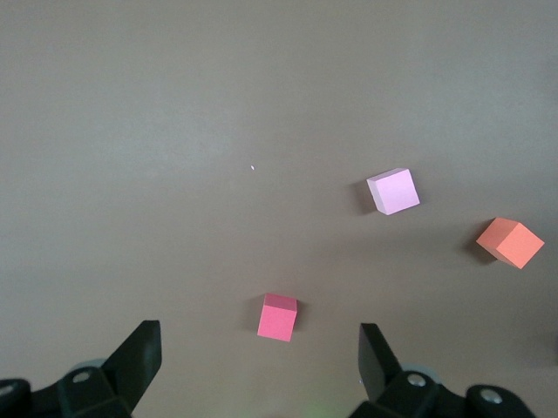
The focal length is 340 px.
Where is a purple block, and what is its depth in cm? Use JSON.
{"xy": [392, 187], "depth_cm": 56.4}
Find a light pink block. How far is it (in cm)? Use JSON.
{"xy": [277, 317], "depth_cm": 60.6}
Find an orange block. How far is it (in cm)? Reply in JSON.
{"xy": [506, 239], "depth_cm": 57.2}
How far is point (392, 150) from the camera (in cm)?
61.4
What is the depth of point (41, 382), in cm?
68.6
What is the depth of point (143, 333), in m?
0.135
